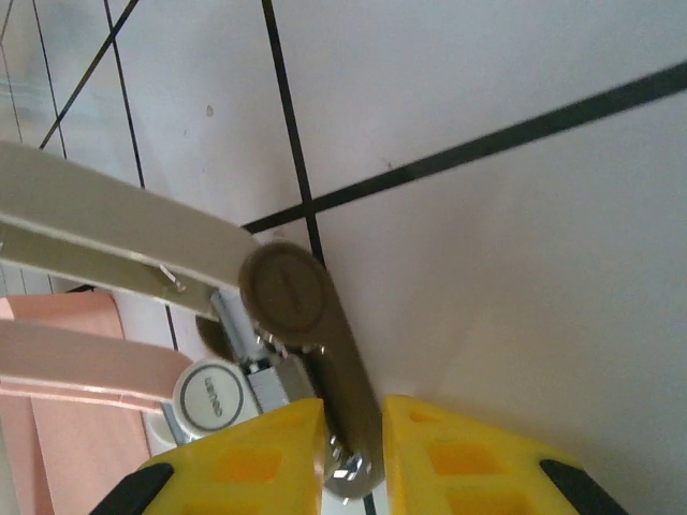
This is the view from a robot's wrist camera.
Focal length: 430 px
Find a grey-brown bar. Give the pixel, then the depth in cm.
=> (338, 366), 10.2 centimetres
